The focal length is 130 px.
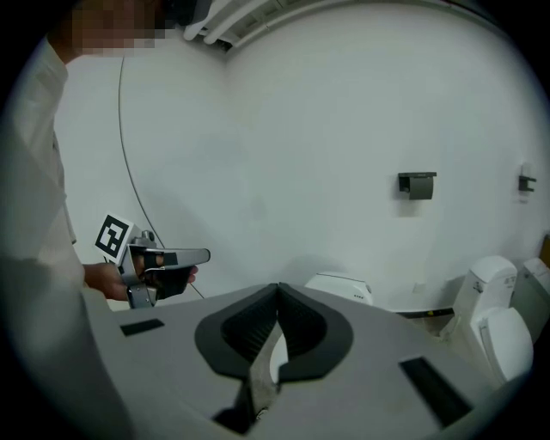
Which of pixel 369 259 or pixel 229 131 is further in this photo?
pixel 229 131

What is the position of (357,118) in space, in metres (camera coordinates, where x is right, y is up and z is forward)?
(0.439, 0.563, 0.540)

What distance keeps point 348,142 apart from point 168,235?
1.08 metres

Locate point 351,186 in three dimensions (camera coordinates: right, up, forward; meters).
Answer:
(0.422, 0.199, 0.685)

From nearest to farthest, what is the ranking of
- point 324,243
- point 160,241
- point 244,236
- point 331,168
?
point 160,241 → point 331,168 → point 324,243 → point 244,236

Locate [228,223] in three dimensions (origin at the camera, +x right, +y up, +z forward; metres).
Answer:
(-0.350, -0.019, 0.878)

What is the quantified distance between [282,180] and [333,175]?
344 millimetres

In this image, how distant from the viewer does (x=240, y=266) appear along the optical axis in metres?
0.94

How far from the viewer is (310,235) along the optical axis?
911mm

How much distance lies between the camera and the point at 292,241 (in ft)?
3.29

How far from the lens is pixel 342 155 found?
0.66 meters

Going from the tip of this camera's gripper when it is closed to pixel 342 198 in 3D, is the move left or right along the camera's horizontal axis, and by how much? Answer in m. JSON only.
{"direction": "right", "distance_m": 0.393}

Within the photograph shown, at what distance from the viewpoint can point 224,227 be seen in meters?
0.85

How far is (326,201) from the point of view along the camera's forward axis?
2.579 ft

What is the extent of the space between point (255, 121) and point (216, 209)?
2.332ft

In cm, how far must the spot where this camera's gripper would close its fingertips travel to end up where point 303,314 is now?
4.1

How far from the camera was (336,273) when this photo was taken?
656 mm

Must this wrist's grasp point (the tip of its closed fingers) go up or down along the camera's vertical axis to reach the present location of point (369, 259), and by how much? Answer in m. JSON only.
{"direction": "down", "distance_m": 0.203}

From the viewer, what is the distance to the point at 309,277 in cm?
102.4

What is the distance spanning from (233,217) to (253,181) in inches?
13.23

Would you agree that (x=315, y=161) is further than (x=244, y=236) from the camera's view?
No

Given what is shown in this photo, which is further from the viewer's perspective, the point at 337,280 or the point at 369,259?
the point at 369,259

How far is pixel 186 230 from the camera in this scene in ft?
2.04

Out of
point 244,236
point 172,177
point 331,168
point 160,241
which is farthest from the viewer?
point 244,236

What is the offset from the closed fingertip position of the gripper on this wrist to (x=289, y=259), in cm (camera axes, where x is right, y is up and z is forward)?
(10.0, -27.5, 96.6)

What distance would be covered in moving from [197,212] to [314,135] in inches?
32.92

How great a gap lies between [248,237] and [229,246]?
8.18 inches
